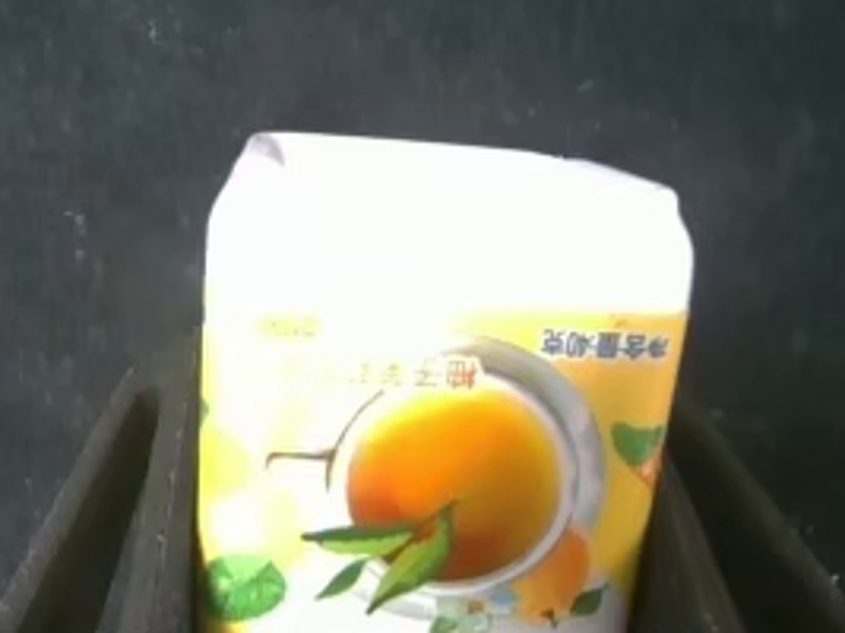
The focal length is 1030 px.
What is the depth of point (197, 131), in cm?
11.5
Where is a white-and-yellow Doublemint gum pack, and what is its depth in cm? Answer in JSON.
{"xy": [444, 283], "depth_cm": 8.4}
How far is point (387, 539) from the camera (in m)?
0.092
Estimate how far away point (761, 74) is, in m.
0.113
